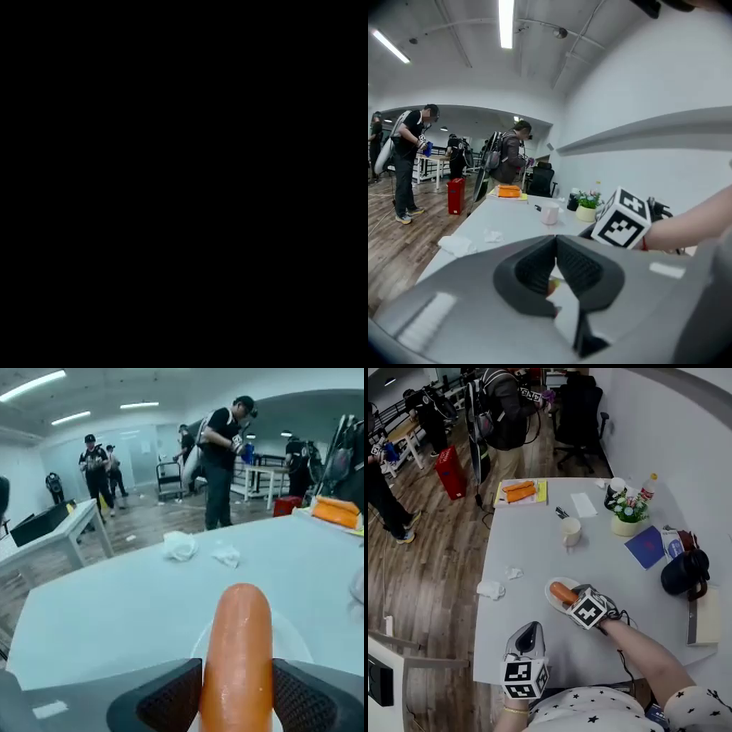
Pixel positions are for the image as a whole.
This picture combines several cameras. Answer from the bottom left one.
Which is nearer in depth, pixel (288, 528) or the sausage located at (235, 707)?
A) the sausage located at (235, 707)
B) pixel (288, 528)
A)
How far does pixel (242, 555) lie from the point of view of this shot?
A) 15.9 centimeters
B) 30.4 centimeters
B)
How big is the depth gap between pixel (319, 593) and pixel (229, 673)?
A) 5.7 centimeters
B) 10.3 centimeters
B)
